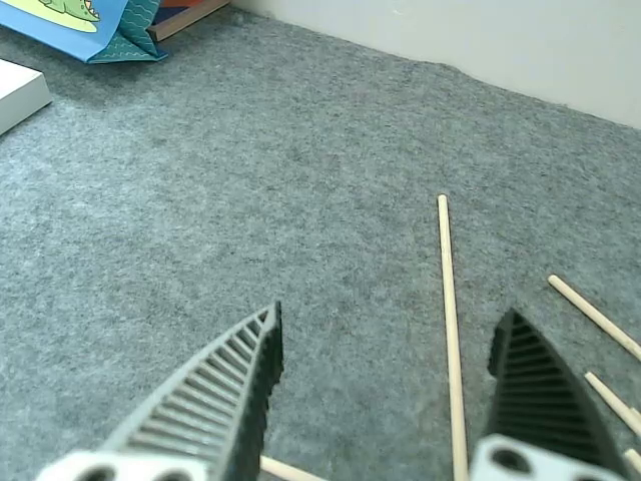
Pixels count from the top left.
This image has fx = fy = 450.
Please tell me the depth of the surface at 165,445 as seen from the camera. Answer in inches. Number only.
3.1

Range to the surface at 480,47? Answer in inches. Number only.
15.9

quick q: the surface at 299,447 under 5.5 inches from the cam?
no

Depth of the surface at 361,387 from the viewer? Answer in inches. Number only.
8.2

For the surface at 110,326 and the surface at 407,165, whose distance to the camera is larger?
surface at 407,165

how far is the surface at 407,165 from the surface at 182,356 in real life
Answer in inches. Number only.
7.8

